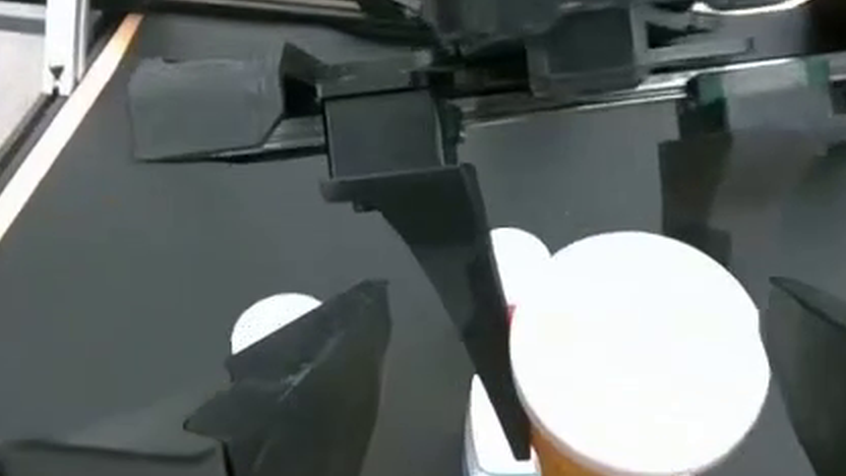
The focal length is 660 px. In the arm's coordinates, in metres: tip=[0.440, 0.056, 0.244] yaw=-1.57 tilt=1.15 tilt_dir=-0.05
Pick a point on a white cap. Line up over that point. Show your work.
White cap: at (641, 369)
Going straight down, the gripper lands at: (565, 334)
Offset right in the picture ≈ 0.012 m
Offset up in the picture ≈ -0.007 m
Picture right, in the arm's axes = (cos(yaw), sin(yaw)) = (cos(-1.57), sin(-1.57)) = (0.001, -1.000)
Picture up, in the arm's axes = (-sin(yaw), cos(yaw)) = (1.000, 0.001)
Move = offset right × picture right + offset up × picture up = 0.012 × (0.001, -1.000) + (-0.007) × (1.000, 0.001) = (-0.007, -0.012) m
Target = tip + move = (0.440, 0.056) + (-0.007, -0.012) = (0.433, 0.044) m
Distance to move = √((-0.007)² + (-0.012)²) = 0.014 m
Lined up before the move (within 0.02 m)? 0.014 < 0.02, so yes
